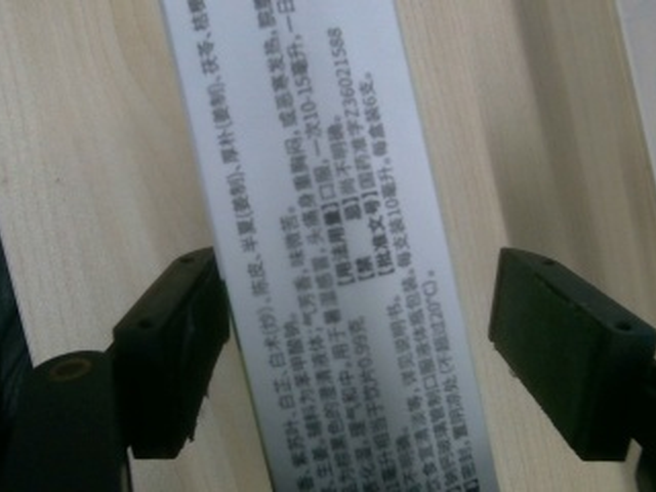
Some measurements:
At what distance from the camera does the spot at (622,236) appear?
Approximately 158 mm.

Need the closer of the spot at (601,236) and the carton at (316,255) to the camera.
The carton at (316,255) is closest.

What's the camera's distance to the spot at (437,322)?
Close to 52 mm.

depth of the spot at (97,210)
140 mm, roughly.

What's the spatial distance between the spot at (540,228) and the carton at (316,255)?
~129 mm

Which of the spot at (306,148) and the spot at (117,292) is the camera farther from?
My answer is the spot at (117,292).

